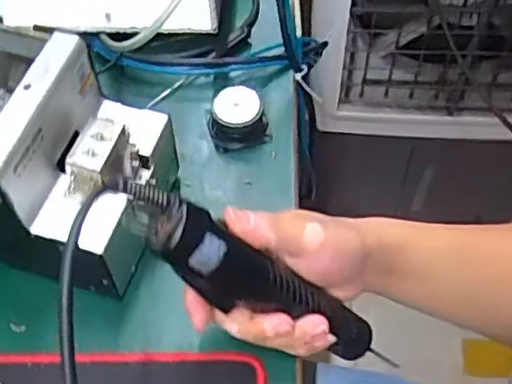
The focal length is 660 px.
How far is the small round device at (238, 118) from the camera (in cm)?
57.9
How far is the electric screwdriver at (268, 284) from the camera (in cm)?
42.0
